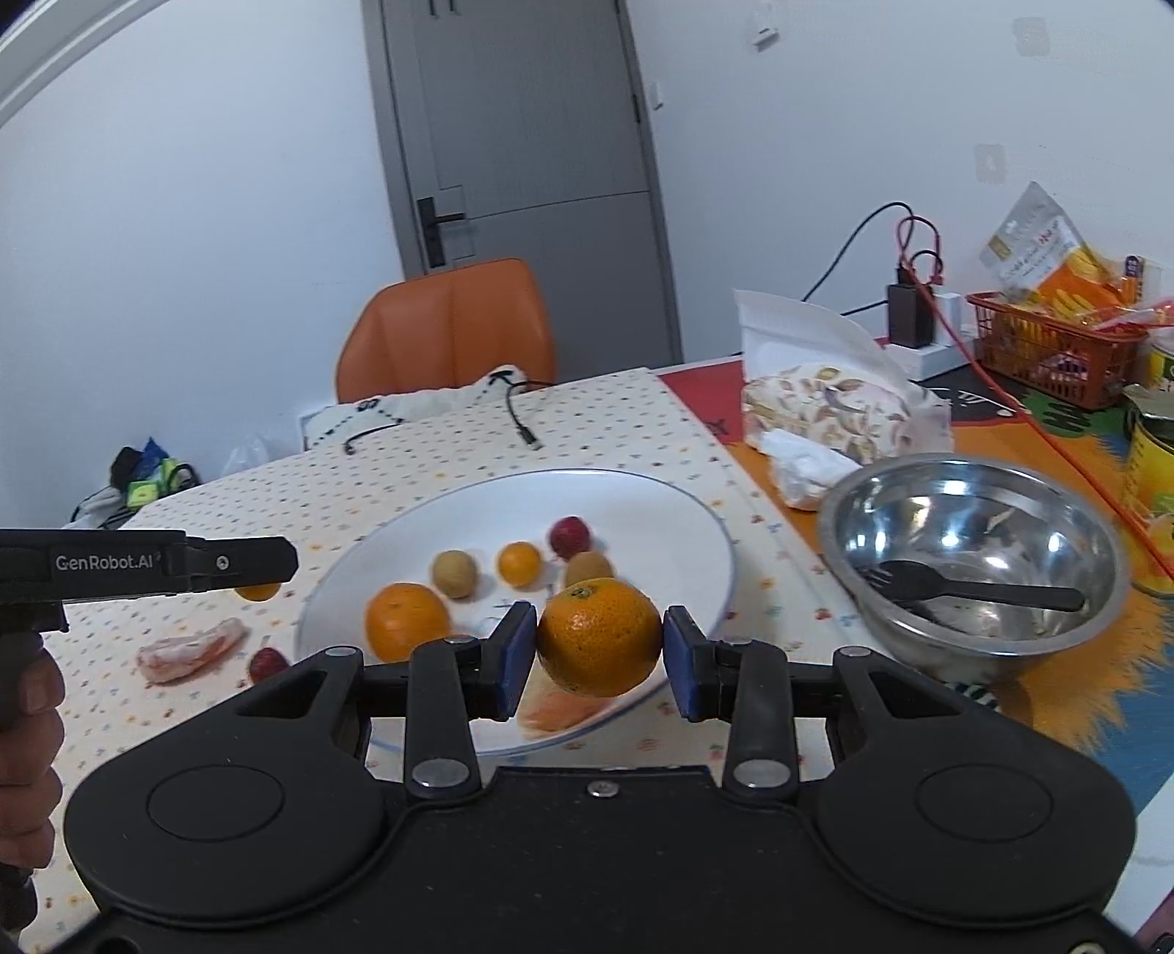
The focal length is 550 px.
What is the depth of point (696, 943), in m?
0.034
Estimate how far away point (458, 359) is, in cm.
104.8
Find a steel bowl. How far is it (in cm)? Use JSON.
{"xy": [973, 558], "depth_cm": 22.4}
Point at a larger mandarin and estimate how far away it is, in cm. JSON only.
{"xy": [599, 635], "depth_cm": 11.9}
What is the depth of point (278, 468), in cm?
57.6
